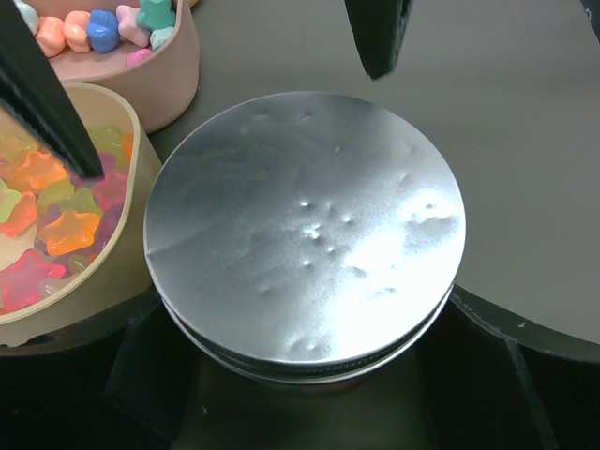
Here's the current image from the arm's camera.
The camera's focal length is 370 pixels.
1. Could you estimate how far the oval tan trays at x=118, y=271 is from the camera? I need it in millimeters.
~119 millimeters
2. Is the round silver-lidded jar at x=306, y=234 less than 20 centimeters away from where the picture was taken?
yes
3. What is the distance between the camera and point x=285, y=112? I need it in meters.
~0.106 meters
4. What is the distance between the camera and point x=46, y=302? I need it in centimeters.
~10.4 centimeters
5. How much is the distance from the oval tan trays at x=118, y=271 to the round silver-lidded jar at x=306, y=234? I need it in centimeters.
~7.1 centimeters
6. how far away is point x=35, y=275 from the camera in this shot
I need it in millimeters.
~126 millimeters
